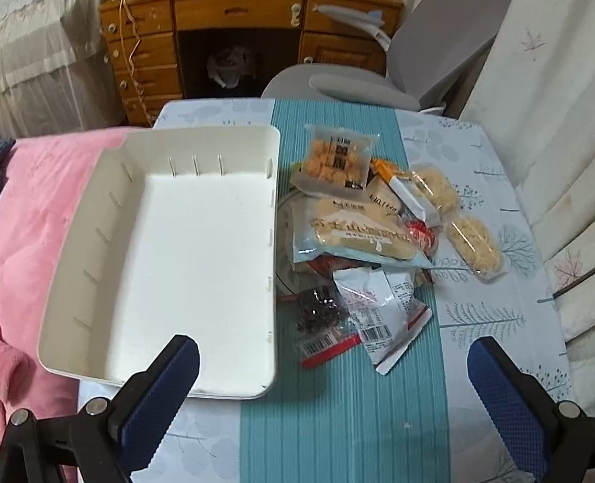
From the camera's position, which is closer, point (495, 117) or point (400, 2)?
point (495, 117)

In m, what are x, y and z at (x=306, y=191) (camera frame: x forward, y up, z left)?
(0.404, 0.063, -0.011)

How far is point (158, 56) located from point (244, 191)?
1053 mm

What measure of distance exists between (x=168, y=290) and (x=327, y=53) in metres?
1.077

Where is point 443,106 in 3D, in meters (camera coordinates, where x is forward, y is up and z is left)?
(0.687, 0.336, -0.351)

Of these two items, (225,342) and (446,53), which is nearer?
(225,342)

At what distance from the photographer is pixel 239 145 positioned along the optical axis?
413mm

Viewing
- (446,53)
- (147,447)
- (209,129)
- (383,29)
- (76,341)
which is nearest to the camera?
(147,447)

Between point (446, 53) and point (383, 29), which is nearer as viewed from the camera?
point (446, 53)

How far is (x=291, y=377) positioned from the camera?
1.053 ft

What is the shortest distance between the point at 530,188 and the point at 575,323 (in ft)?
0.799

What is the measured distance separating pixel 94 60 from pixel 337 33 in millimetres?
1037

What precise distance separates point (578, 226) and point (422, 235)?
24.6cm

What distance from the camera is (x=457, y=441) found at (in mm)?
280

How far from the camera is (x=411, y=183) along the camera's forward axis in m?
0.427

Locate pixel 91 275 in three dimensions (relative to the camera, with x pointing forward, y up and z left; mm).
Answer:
(342, -40, 258)

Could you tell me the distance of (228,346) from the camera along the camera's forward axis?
13.05 inches

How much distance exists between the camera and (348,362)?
0.331m

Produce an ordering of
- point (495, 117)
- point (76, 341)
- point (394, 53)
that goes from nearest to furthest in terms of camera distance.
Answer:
point (76, 341) → point (495, 117) → point (394, 53)

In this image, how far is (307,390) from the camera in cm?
31.4

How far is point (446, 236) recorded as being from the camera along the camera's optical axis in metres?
0.423

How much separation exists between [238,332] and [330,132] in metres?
0.285

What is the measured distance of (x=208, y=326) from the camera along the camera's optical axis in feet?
1.125
